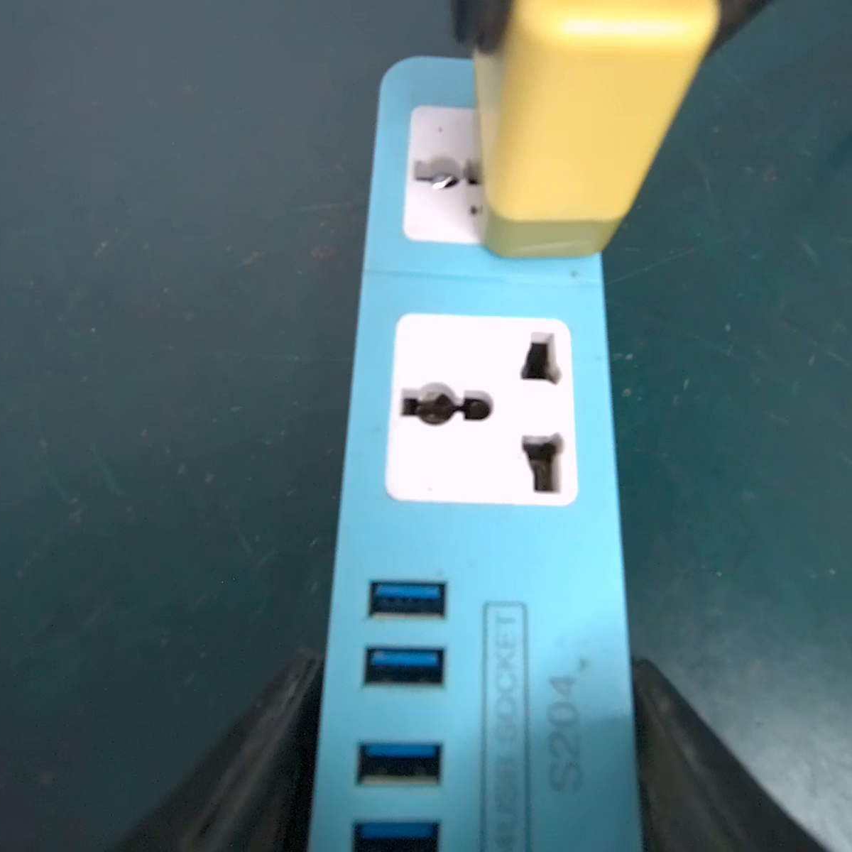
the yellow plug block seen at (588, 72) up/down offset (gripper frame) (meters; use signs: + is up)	0.098
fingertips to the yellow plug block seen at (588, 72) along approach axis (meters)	0.014
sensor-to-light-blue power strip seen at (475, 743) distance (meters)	0.073
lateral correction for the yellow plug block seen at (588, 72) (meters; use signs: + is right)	0.016
